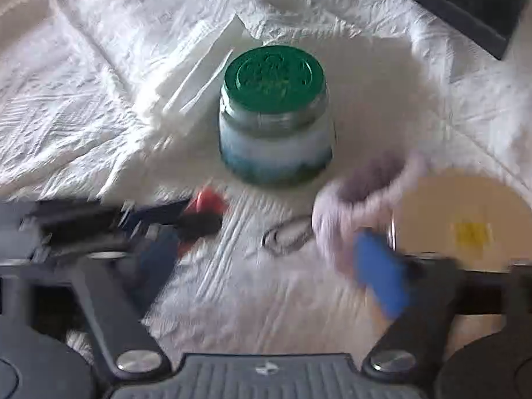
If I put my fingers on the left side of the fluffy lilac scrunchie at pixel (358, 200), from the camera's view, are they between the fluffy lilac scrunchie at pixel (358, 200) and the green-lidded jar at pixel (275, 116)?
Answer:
yes
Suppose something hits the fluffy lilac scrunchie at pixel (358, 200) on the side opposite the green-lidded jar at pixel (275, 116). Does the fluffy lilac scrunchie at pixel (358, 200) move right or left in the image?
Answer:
left
